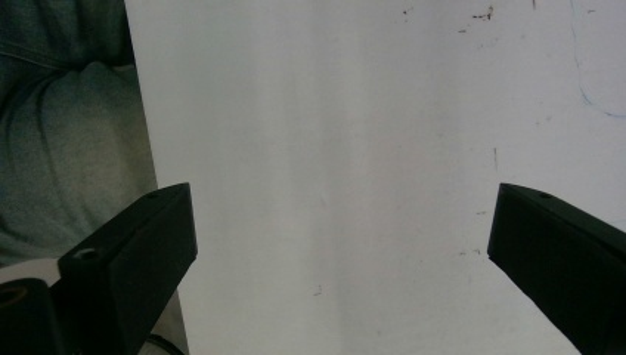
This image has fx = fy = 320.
Operator: depth of the spot at pixel (130, 230)
Robot: approximately 6.8 centimetres
Operator: Would the spot at pixel (505, 73) be more than 10 centimetres from the camera in this shot?
Robot: yes
Operator: Between the spot at pixel (138, 176) and the spot at pixel (263, 122), what's the distance?
Robot: approximately 16.7 centimetres
Operator: Looking at this photo, would you say the spot at pixel (234, 51) is nearer to the camera than the spot at pixel (42, 93)?
Robot: yes
Operator: Calculate the distance from the spot at pixel (505, 73) to the spot at pixel (42, 93).
Robot: approximately 40.9 centimetres
Operator: Check whether the distance from the camera to the spot at pixel (138, 176) is below 70 centimetres.
Robot: yes
Operator: Determine whether the spot at pixel (121, 126) or the spot at pixel (263, 122) is closer to the camera.
Robot: the spot at pixel (263, 122)
Operator: Estimate the true distance between the spot at pixel (130, 230) and the spot at pixel (121, 126).
Robot: approximately 29.0 centimetres
